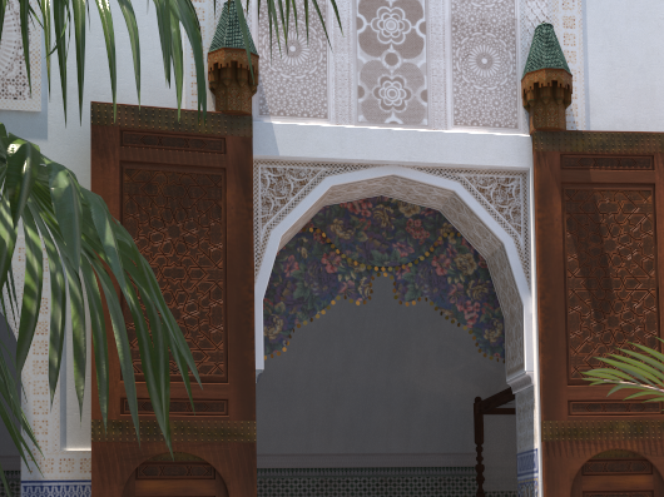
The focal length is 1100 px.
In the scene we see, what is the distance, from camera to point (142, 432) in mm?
3835

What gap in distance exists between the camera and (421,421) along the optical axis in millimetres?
6892

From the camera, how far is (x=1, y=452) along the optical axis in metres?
6.51

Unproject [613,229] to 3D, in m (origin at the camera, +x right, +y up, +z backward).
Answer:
(1.09, 0.07, -4.28)

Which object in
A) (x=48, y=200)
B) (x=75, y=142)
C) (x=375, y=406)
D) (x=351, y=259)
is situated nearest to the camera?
(x=48, y=200)

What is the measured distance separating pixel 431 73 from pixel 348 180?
0.55 meters

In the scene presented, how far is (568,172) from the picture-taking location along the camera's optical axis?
14.2 ft

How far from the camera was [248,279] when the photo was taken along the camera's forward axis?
406 cm

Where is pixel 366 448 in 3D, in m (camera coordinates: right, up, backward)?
(0.21, -1.24, -6.80)

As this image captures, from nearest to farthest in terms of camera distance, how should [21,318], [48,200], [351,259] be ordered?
[48,200], [21,318], [351,259]

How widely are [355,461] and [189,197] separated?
123 inches

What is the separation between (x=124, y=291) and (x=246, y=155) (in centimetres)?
170

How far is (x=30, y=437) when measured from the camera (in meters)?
3.64

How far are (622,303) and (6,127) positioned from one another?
7.75 ft

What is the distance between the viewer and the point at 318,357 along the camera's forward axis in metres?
6.91

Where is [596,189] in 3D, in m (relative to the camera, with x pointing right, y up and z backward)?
(1.03, 0.23, -4.32)

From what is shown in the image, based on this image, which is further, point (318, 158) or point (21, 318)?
point (318, 158)

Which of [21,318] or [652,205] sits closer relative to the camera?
[21,318]

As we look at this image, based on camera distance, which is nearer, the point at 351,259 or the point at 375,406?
the point at 351,259

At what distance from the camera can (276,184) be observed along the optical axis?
4.26 metres

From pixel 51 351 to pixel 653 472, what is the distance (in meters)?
2.25

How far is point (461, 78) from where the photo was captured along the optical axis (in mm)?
4459

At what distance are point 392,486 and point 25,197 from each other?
4.66 meters
